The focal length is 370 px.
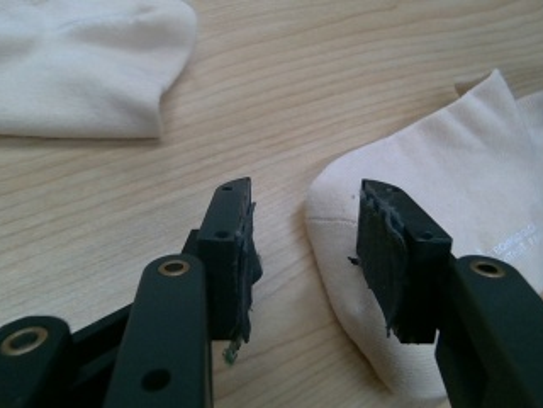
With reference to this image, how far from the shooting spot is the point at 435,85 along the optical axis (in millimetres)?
198

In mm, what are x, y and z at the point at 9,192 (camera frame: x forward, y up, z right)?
(115, 4, -83)

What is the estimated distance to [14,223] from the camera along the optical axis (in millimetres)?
111

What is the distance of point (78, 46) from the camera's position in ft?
0.434

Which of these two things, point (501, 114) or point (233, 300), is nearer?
point (233, 300)

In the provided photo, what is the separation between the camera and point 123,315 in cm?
7.0

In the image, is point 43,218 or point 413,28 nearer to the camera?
point 43,218

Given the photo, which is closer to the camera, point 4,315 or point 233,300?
point 233,300

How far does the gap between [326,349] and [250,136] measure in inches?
3.33

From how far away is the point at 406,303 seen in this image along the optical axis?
0.075m

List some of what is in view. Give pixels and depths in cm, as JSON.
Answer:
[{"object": "crumpled sock", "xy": [38, 70], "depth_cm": 12.3}]

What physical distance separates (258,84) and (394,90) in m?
0.071

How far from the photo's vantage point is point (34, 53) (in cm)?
12.6

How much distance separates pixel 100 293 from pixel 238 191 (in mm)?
52

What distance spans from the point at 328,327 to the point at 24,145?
119mm

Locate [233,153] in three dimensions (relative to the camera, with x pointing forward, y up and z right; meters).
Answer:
(0.143, 0.019, -0.015)

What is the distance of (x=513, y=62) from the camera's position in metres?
0.231

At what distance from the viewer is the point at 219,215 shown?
3.24 inches
